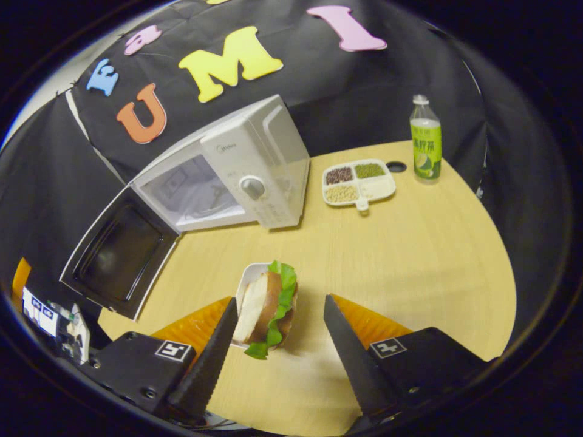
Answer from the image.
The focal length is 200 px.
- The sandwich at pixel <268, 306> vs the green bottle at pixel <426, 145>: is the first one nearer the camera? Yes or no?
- yes
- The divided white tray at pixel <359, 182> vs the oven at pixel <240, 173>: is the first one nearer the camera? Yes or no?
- no
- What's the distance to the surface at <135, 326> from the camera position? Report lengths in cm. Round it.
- around 31 cm
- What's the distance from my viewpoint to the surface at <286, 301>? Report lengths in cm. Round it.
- around 16 cm
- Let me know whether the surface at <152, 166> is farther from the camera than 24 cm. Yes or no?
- yes
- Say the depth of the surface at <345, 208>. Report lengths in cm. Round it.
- around 38 cm
